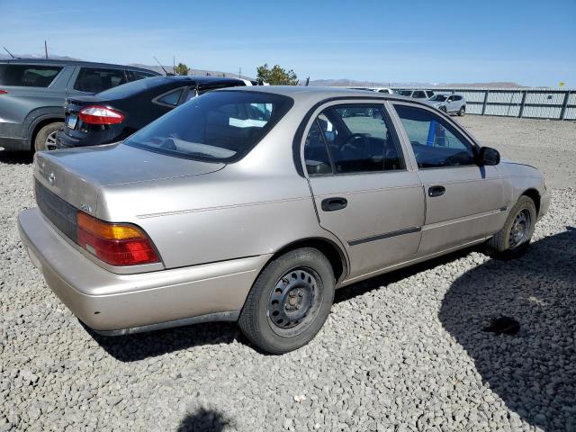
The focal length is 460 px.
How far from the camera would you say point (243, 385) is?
2674 mm

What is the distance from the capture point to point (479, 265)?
4.56 metres

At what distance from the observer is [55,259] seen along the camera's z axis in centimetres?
255

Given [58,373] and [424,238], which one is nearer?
[58,373]

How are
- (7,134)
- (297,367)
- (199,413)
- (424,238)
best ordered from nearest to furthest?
(199,413) → (297,367) → (424,238) → (7,134)

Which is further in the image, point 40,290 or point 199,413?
point 40,290

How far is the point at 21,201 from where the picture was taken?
19.4ft

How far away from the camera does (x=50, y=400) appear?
2.48 m

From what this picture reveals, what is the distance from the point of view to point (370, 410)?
8.25ft

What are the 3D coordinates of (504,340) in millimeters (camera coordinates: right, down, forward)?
(1532, 882, 3221)

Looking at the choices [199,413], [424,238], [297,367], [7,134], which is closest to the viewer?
[199,413]

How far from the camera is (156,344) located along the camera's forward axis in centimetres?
304

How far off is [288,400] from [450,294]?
1.97 meters

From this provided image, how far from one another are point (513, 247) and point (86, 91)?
7.30m

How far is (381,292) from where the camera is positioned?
12.8 ft

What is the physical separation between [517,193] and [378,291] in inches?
69.6

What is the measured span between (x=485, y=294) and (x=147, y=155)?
300 cm

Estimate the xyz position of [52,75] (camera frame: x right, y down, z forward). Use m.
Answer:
(-4.03, -2.41, 7.80)

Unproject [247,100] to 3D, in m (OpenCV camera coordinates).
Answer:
(-0.29, -0.85, 3.33)

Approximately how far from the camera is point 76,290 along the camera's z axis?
2.30m

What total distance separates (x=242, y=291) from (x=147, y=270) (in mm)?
567

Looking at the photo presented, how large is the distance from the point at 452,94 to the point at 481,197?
90.1 ft

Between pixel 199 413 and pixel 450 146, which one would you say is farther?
pixel 450 146
